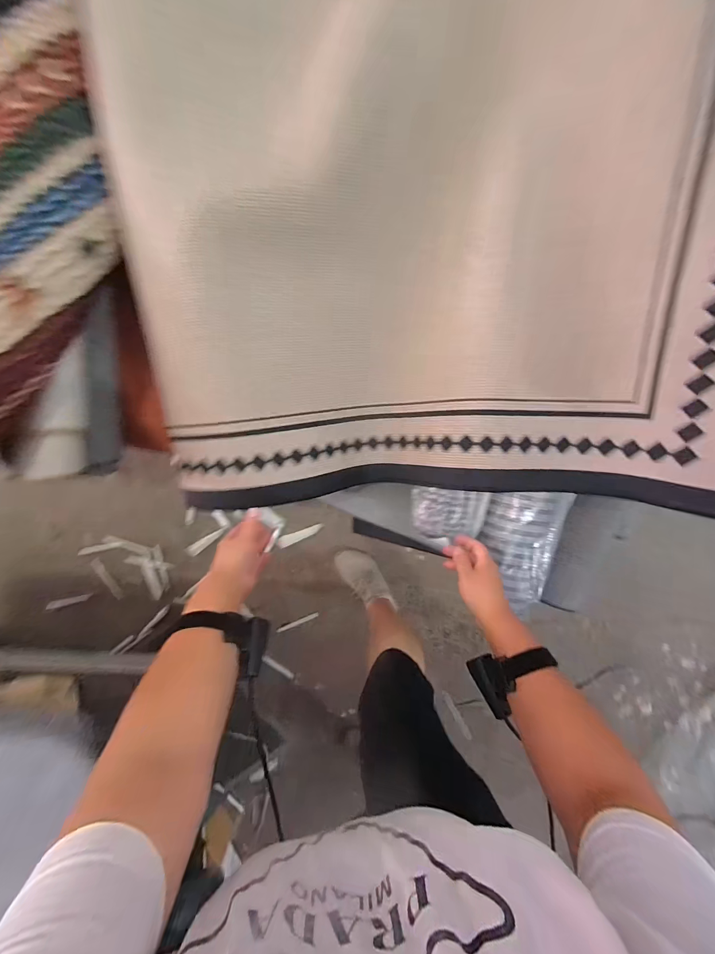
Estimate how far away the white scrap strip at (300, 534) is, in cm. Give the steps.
Edges: (277, 543), (324, 527)
True span ≈ 14.9 cm
Apparent span = √((324 - 277)² + (543 - 527)²) = 50 px
Focal length ≈ 350 px
Distance = focal length × true span / apparent span = 350 × 14.9 / 50 = 104.3 cm
